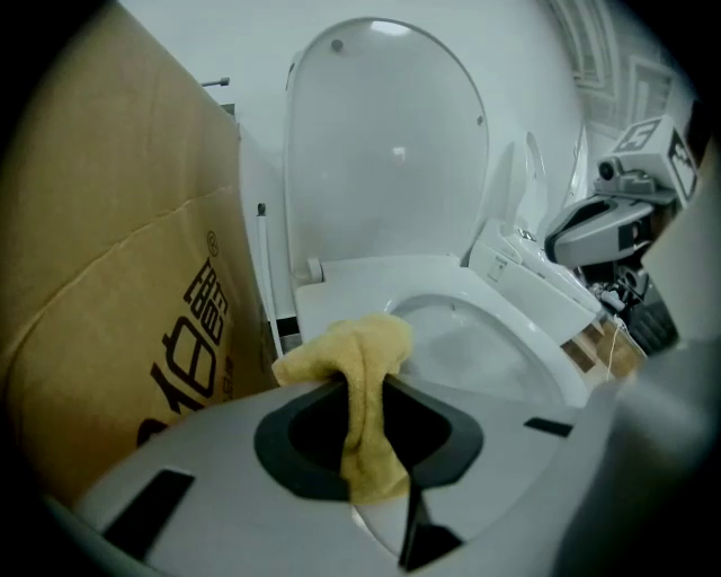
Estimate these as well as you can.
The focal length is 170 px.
closer one? the spot at [346, 375] / the spot at [232, 383] Answer: spot at [346, 375]
Camera distance of the spot at [370, 159], in mm? Digits only. Answer: 182
Check whether the distance from the camera to the spot at [247, 305] exceeds 500 mm. Answer: no
